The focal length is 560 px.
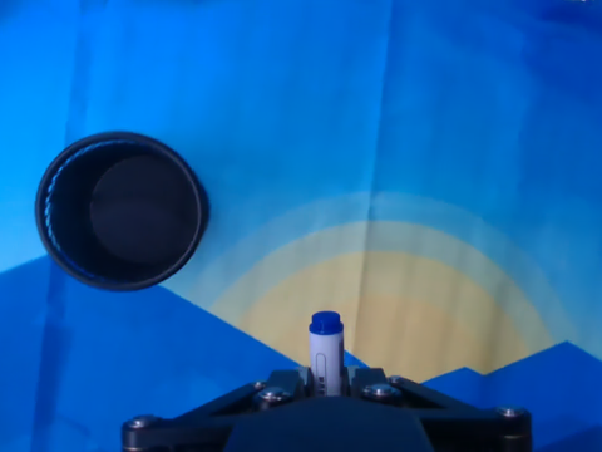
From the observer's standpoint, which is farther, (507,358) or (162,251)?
(507,358)

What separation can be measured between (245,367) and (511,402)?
8.53 inches

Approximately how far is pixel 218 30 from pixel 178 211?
0.135 metres

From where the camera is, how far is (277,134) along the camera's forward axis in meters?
0.425

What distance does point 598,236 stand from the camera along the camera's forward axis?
456mm

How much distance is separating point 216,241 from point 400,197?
5.70 inches

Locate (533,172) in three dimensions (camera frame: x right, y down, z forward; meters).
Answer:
(0.188, -0.043, 0.448)

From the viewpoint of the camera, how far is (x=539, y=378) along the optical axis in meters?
0.455

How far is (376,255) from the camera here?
1.433ft

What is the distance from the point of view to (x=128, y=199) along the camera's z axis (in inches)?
16.19

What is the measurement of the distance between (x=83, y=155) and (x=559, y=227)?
14.12 inches

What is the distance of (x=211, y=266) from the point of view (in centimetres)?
42.3

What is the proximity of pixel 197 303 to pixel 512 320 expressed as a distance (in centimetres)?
24.9

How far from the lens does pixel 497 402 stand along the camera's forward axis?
17.78 inches

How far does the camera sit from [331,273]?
43.3cm

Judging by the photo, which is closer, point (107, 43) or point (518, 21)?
point (107, 43)

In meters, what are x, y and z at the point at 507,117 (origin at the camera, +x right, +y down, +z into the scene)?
(0.165, -0.087, 0.444)

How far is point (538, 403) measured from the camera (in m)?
0.455

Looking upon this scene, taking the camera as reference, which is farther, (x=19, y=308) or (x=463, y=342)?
(x=463, y=342)

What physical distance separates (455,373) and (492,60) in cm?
25.0

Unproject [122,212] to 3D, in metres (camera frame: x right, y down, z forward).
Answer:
(-0.126, -0.009, 0.411)
